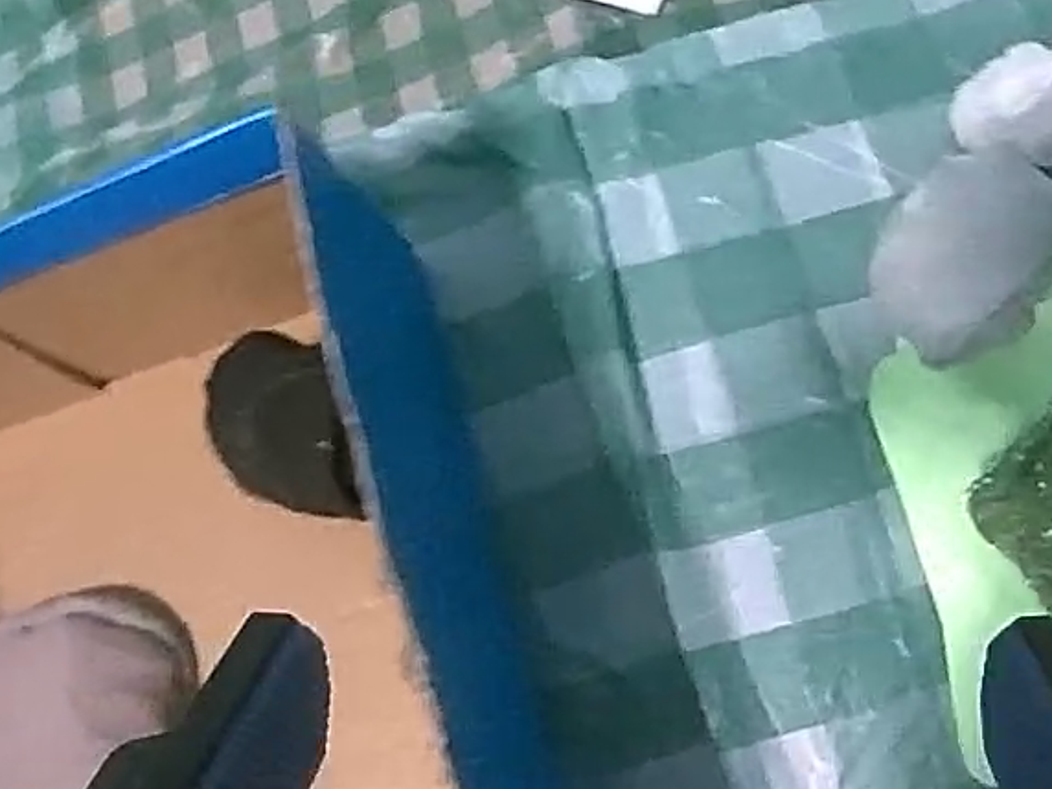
if the fingers only open to 3cm, is the grey sock narrow enough for them? Reply YES or NO. NO
camera fixed. does the grey sock move left or right to get centred horizontally? left
